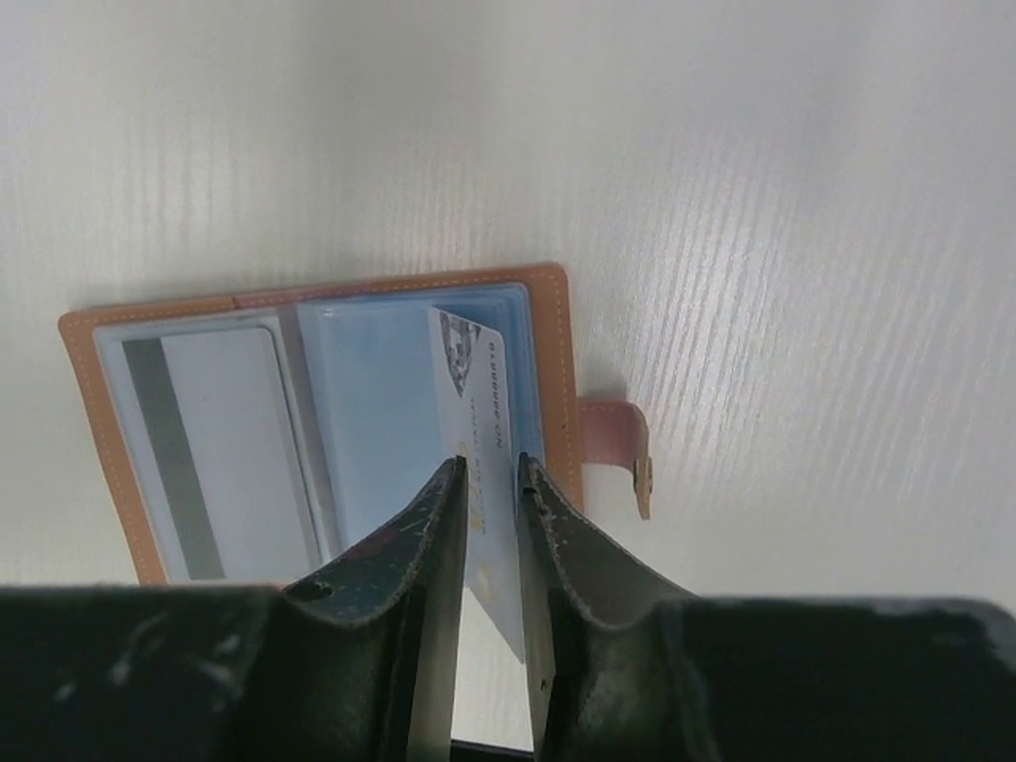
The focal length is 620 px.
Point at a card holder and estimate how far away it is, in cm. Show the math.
Pixel: (259, 421)
Opposite edges: (99, 453), (579, 404)
Size in the image = √((579 − 99)² + (453 − 404)²) = 482 px
Actual size ≈ 15.9 cm
Depth = focal length × actual size ÷ size in the image = 620 × 15.9 ÷ 482 = 20.5 cm
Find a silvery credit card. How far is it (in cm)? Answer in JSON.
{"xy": [496, 588], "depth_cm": 17.0}
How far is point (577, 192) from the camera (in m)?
0.175
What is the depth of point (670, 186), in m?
0.173
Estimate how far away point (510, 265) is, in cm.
18.2
